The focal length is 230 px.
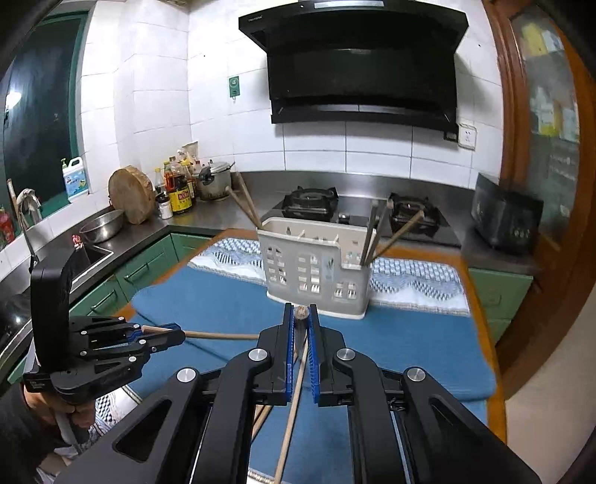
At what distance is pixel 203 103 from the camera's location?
3.645 ft

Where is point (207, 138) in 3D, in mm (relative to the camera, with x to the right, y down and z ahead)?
(-562, -719, 1228)

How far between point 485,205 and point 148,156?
1580 millimetres

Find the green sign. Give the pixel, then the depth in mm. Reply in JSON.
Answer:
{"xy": [233, 87], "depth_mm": 1016}

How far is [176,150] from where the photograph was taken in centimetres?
116.4

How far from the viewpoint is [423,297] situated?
40.2cm

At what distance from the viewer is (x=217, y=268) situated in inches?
21.25

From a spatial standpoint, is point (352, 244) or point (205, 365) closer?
point (205, 365)

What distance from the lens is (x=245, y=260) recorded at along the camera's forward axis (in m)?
0.567

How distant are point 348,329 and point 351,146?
0.943m

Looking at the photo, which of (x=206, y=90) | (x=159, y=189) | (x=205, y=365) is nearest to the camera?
(x=205, y=365)

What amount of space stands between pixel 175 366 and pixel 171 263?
0.796 m

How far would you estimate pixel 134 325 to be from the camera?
18.7 cm

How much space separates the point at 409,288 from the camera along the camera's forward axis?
429 mm

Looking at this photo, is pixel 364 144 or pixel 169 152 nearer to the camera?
pixel 364 144

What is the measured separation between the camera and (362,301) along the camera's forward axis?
364 millimetres

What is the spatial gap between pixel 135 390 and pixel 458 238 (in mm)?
979

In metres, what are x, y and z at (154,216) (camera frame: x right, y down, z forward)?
(-0.759, -0.196, 1.044)

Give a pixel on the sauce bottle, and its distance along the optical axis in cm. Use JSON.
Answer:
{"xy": [180, 193], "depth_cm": 99.6}
